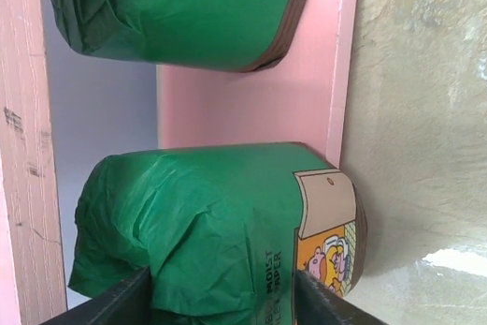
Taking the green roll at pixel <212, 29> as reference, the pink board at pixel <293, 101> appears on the right side in the photo.
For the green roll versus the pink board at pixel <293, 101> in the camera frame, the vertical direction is up.
